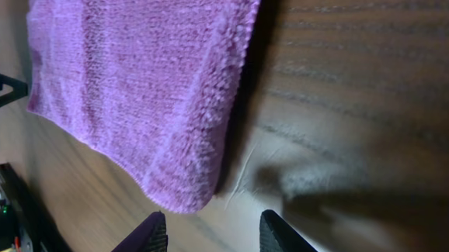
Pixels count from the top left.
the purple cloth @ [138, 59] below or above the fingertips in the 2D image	above
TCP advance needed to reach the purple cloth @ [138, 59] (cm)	7.5
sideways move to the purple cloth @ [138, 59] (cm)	4.0 to the left
